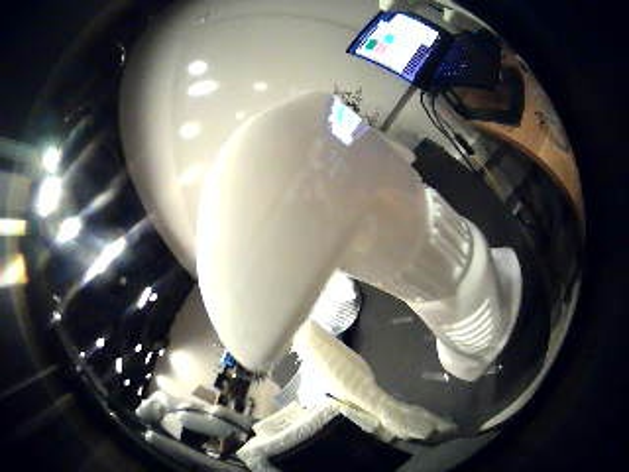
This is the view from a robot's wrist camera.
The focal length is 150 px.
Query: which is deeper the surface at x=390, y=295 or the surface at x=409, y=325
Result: the surface at x=390, y=295
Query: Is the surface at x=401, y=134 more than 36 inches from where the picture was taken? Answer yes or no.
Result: no
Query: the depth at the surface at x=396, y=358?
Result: 7.7 inches
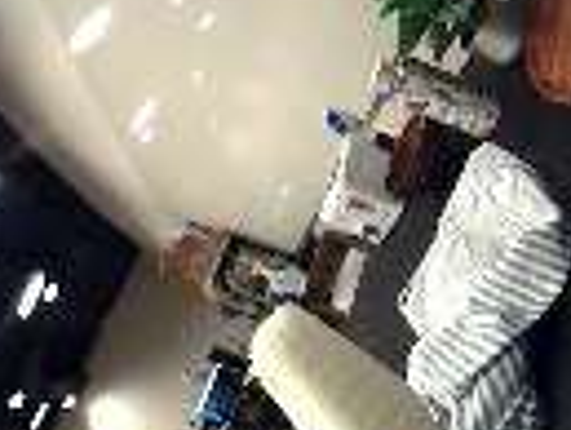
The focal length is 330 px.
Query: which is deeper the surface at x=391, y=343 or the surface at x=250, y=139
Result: the surface at x=250, y=139
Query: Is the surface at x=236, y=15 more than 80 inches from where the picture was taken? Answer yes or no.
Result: no
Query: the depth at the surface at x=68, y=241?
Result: 154.1 inches
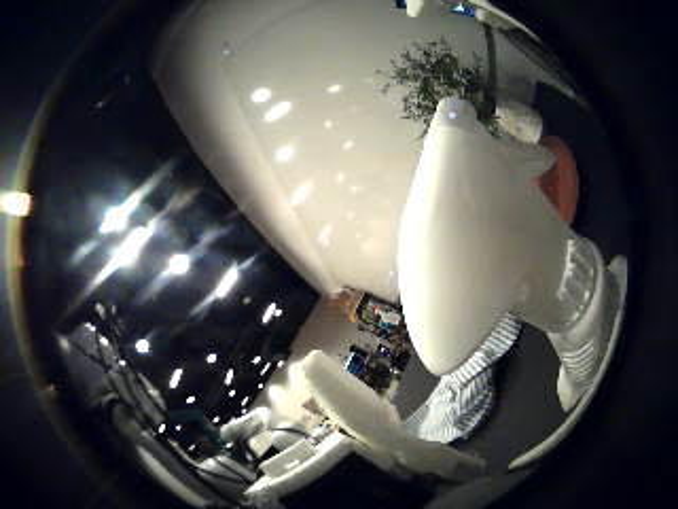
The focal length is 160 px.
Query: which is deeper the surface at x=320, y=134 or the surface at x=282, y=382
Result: the surface at x=282, y=382
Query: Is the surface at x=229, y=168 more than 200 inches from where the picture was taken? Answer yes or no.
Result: no
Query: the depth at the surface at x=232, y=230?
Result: 116.0 inches
